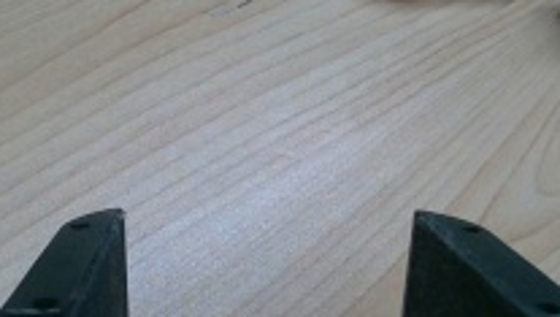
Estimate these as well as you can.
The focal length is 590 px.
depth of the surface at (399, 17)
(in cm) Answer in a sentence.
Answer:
From the viewpoint of this photo, the surface at (399, 17) is 21.3cm away.
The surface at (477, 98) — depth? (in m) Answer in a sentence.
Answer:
Measured from the camera, the surface at (477, 98) is 0.195m away.
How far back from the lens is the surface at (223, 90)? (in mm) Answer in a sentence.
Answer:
The camera sees the surface at (223, 90) at a depth of 180mm.
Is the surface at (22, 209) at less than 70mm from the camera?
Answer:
no
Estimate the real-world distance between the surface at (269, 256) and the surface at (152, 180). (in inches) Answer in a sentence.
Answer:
From the surface at (269, 256) to the surface at (152, 180) it is 1.5in.
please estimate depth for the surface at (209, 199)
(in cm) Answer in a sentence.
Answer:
From the lens, the surface at (209, 199) is about 15.5cm away.
